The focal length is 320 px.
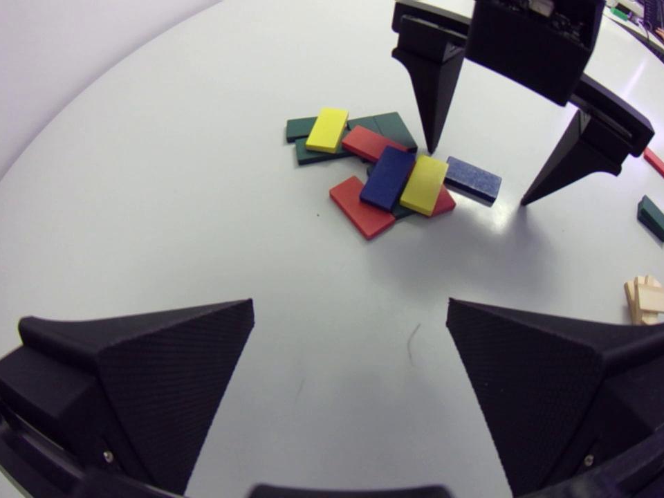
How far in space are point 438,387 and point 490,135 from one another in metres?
0.194

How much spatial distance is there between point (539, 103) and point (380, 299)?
256 mm

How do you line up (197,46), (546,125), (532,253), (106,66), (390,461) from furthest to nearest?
(106,66) → (197,46) → (546,125) → (532,253) → (390,461)

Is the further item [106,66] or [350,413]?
[106,66]

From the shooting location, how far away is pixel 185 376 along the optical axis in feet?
0.224

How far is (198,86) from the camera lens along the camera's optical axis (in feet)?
0.915

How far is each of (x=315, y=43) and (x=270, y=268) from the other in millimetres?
264

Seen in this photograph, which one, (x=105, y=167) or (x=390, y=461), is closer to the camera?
(x=390, y=461)

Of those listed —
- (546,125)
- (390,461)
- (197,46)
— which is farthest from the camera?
(197,46)

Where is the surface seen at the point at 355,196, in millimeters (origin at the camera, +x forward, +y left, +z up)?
(195, -14, 33)

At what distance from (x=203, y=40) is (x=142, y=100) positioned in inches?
5.21

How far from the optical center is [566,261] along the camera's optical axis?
0.169 m

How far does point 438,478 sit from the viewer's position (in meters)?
0.125

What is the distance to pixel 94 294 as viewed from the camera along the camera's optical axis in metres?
0.184

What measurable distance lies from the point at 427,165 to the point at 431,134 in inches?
0.88

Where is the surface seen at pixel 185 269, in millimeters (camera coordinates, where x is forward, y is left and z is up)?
(189, 95, -14)

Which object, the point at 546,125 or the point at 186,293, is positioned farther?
the point at 546,125

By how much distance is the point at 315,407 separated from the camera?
149 millimetres

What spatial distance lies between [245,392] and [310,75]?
27.0 centimetres

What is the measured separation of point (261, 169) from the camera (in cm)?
21.8

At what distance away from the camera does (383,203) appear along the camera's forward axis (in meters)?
0.184

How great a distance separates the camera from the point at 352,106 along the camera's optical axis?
241 mm

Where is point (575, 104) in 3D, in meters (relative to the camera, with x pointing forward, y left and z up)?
(0.114, -0.127, 0.074)
